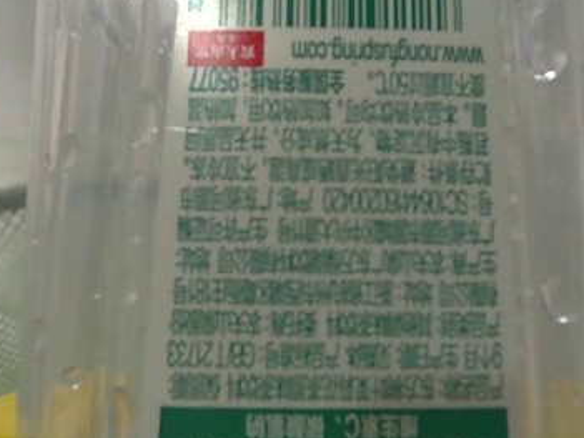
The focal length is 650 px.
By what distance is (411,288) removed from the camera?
60 mm

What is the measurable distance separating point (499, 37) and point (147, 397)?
1.92 inches

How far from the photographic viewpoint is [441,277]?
6.0cm

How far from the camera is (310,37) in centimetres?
6.5

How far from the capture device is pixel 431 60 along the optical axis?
0.211ft

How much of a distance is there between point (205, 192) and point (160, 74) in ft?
0.04

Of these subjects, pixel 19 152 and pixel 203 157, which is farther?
pixel 19 152

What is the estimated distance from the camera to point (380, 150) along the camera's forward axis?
6.3 centimetres

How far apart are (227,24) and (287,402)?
0.04 m

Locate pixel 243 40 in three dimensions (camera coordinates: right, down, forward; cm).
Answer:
(-0.5, -1.8, 6.4)

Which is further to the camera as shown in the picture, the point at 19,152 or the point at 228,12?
the point at 19,152

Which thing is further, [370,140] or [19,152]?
[19,152]

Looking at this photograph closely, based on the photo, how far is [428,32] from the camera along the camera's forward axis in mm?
65

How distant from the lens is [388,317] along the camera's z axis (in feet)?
0.20

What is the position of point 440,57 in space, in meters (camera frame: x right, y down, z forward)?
(0.015, -0.016, 0.064)

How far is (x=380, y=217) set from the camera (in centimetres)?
6.2
